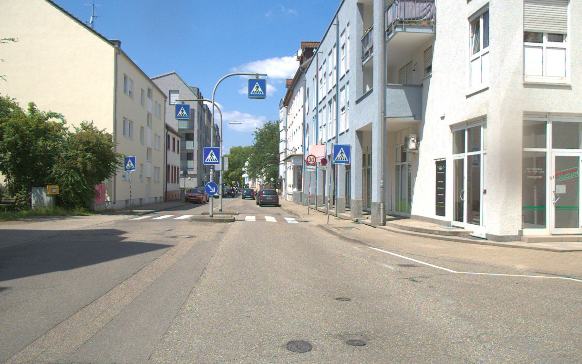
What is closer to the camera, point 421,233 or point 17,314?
point 17,314

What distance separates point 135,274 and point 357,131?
15.8m

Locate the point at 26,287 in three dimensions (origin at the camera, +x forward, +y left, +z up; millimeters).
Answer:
(8084, 4137, -1579)

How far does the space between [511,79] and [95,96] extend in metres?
25.4

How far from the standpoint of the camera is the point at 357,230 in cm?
1838

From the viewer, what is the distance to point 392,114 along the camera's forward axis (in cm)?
1961

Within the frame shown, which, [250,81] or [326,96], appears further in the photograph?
[326,96]

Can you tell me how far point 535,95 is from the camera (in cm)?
1387

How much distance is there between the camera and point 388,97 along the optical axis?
771 inches

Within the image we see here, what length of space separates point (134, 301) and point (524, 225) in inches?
470

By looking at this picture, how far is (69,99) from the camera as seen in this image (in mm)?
31516

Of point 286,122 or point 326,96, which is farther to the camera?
point 286,122

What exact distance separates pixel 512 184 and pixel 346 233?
556 cm

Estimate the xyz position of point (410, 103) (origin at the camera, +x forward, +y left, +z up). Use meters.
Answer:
(19.68, -4.57, 2.84)

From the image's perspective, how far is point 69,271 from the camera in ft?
31.8

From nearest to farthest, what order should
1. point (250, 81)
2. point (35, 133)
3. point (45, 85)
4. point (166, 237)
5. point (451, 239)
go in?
point (451, 239), point (166, 237), point (250, 81), point (35, 133), point (45, 85)

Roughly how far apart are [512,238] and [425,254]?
2689 mm

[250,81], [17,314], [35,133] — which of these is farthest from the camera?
[35,133]

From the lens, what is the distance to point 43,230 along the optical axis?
19206 millimetres

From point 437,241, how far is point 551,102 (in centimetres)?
473

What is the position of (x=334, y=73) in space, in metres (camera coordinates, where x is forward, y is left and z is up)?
(29.74, -2.49, 5.93)

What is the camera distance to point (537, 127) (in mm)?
16206

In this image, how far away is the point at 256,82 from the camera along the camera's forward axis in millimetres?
23516
